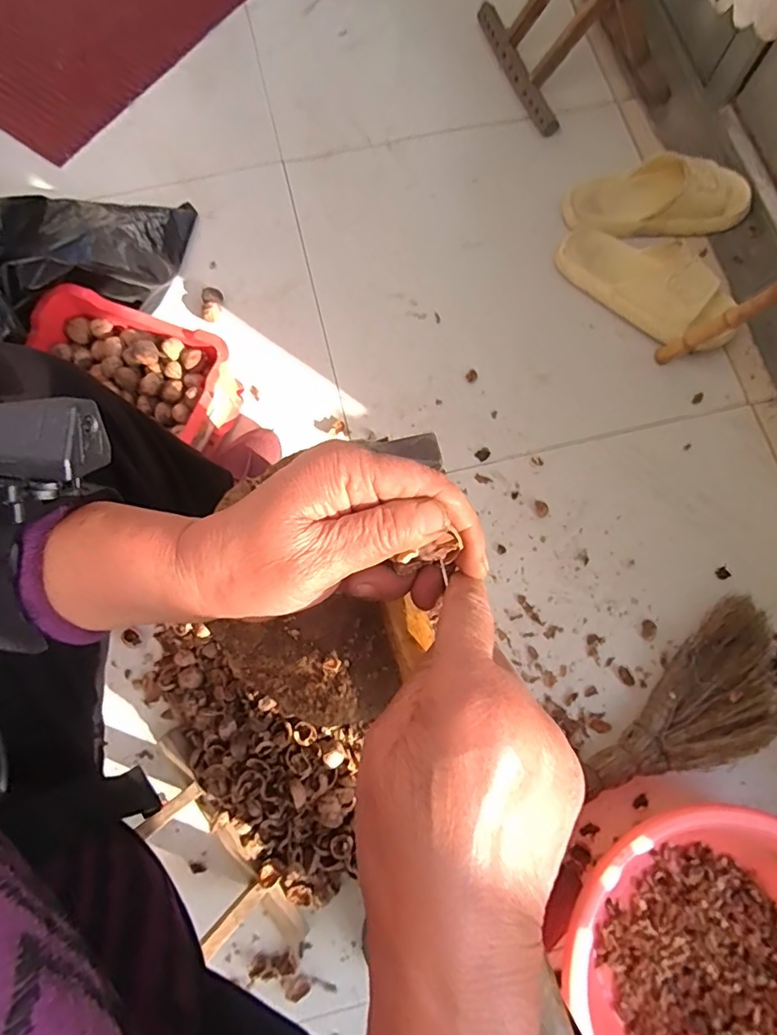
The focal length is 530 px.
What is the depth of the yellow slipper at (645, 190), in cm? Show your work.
Edges: (566, 195), (752, 194)
Actual size parallel to the image plane ≈ 29.9 cm
Apparent size = √((752 - 566)² + (195 - 194)²) = 186 px
Depth = focal length · actual size / apparent size = 530 · 29.9 / 186 = 85.2 cm
